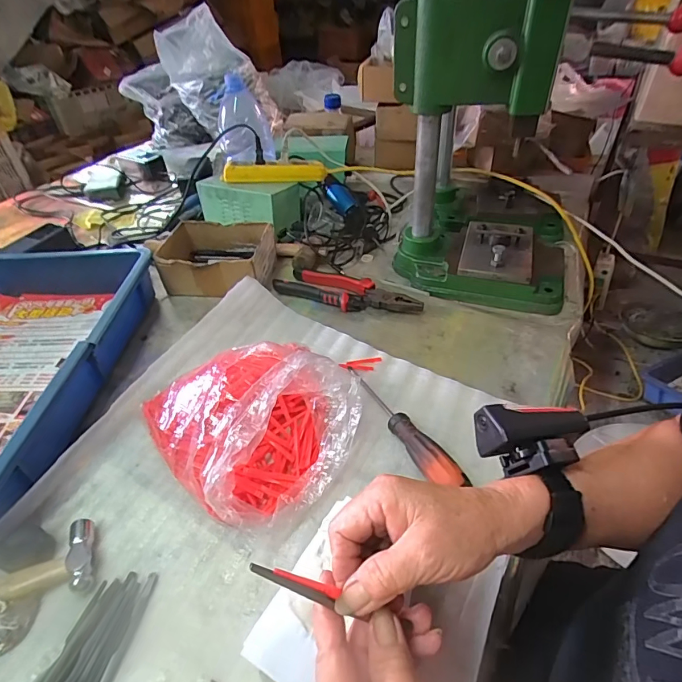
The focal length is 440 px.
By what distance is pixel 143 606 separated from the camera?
0.356 meters

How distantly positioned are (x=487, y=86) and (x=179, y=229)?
0.503 m

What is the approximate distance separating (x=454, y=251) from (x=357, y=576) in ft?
1.830

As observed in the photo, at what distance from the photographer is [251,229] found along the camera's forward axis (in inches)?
28.49

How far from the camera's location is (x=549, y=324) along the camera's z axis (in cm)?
59.9

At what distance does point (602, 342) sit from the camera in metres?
1.265

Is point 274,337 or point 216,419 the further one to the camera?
point 274,337

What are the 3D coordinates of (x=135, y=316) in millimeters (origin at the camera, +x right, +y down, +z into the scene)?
(-294, -35, 624)

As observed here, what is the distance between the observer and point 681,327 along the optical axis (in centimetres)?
123.6

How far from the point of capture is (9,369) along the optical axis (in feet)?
1.907

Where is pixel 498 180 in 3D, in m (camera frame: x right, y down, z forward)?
(0.291, -0.296, 0.804)

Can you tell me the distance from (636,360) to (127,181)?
1476 millimetres

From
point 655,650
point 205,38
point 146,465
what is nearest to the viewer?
point 655,650

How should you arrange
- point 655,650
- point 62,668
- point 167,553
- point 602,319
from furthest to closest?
point 602,319, point 167,553, point 62,668, point 655,650

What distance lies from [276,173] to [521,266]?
0.453 metres

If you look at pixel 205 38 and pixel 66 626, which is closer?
pixel 66 626

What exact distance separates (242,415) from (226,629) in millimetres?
166

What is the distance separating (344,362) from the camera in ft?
1.814

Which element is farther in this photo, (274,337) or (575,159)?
(575,159)

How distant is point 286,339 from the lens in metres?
0.611

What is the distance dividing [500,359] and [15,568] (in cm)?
53.8

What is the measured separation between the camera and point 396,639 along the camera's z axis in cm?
23.7

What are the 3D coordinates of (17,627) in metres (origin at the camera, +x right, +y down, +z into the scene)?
(-0.256, 0.227, 0.345)
